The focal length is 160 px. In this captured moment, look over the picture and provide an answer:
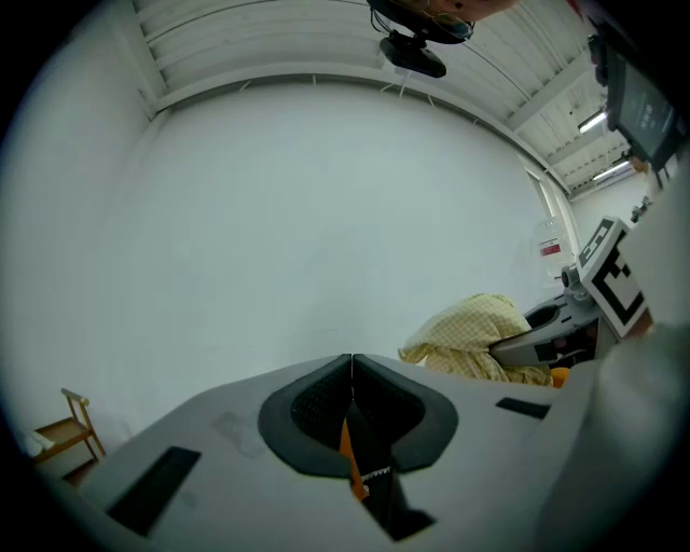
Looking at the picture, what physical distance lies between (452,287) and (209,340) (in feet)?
3.406

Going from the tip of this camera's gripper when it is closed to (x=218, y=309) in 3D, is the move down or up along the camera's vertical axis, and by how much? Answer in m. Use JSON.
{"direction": "down", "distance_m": 0.075}

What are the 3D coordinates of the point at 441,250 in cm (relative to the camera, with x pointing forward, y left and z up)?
(71.4, -45.6, 11.6)

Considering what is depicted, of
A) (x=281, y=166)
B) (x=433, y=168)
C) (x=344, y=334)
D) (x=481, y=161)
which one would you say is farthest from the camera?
(x=481, y=161)

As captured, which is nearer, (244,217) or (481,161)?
(244,217)

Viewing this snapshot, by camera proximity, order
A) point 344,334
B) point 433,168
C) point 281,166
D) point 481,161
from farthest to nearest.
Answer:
1. point 481,161
2. point 433,168
3. point 281,166
4. point 344,334

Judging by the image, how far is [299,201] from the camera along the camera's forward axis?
630 mm

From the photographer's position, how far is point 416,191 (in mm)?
761

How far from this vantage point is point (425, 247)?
69.9 centimetres

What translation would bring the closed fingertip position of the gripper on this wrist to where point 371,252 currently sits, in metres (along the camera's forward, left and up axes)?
(0.533, -0.092, 0.142)

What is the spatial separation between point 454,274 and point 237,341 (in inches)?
37.83

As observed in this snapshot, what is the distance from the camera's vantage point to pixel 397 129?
848mm

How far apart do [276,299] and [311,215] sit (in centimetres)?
35.4

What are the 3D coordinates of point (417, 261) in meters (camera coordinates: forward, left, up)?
(0.676, -0.311, 0.059)

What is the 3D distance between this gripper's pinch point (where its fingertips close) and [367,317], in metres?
0.496

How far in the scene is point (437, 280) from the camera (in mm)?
676

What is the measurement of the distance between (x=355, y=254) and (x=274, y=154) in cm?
64.0

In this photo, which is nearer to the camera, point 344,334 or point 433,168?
point 344,334

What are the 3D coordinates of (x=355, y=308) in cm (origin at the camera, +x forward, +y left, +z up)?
(58.9, -3.2, -12.5)

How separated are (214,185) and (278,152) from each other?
1.137 ft

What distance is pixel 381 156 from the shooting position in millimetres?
765

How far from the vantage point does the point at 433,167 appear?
2.735ft

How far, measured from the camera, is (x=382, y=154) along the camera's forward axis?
771 mm

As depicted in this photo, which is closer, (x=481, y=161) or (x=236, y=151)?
(x=236, y=151)

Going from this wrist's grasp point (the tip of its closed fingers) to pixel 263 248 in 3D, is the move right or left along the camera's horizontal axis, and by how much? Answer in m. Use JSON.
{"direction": "left", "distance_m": 0.319}

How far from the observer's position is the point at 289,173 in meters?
0.647

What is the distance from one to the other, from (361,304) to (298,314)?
232 mm
